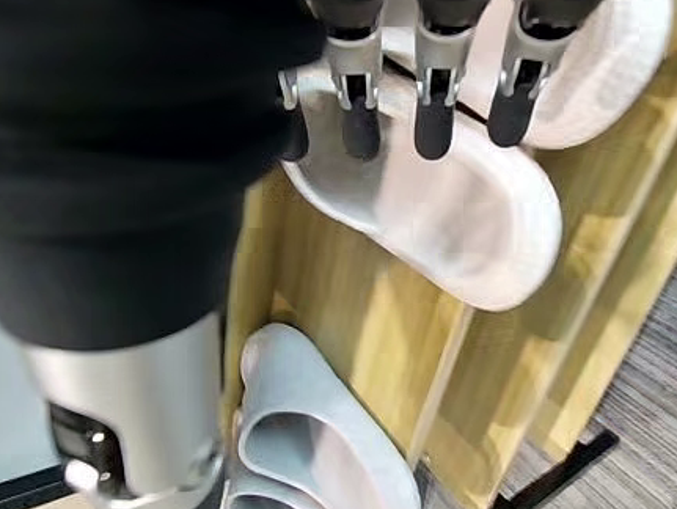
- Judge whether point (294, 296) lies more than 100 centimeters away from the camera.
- No.
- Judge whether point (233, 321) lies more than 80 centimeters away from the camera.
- No.
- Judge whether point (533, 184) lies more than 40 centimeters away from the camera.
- No.
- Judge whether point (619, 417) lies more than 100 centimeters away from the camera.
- No.
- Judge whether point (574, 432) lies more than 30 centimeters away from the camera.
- Yes.
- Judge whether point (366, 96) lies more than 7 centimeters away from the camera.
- Yes.
